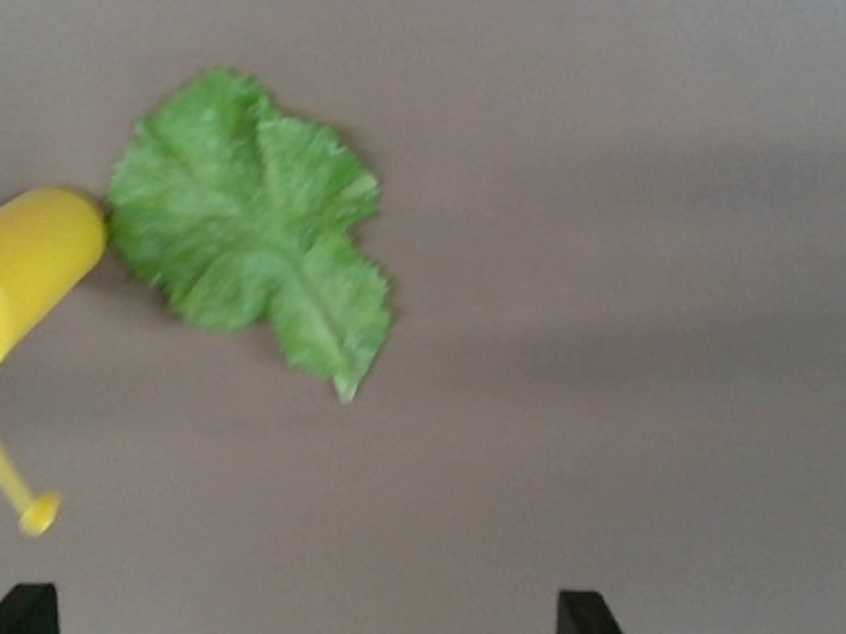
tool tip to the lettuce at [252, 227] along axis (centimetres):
25.1
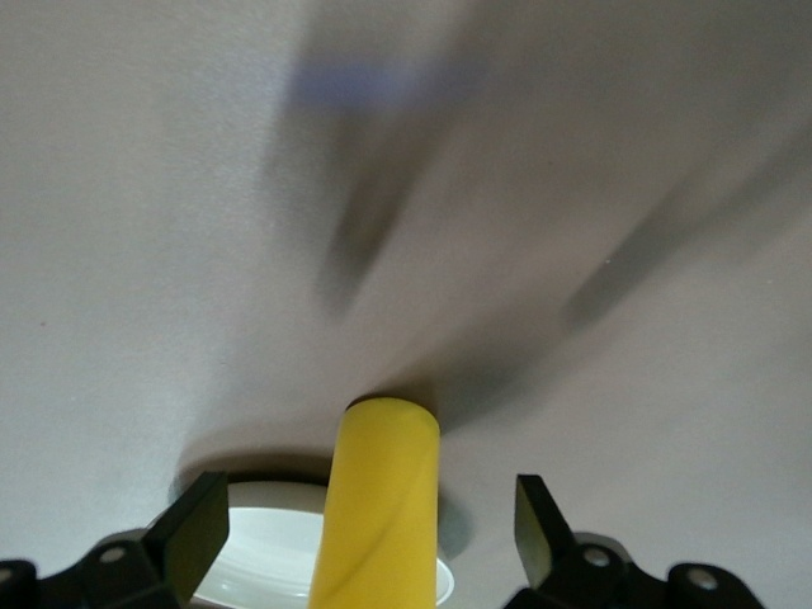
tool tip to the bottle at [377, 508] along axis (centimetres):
1.8
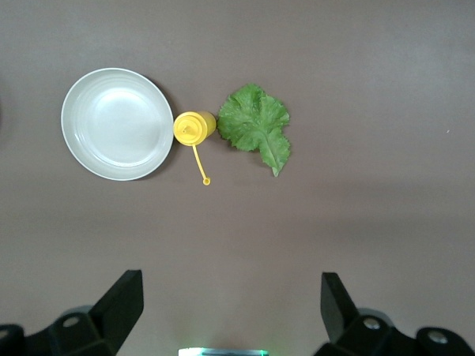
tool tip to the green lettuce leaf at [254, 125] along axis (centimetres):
40.2
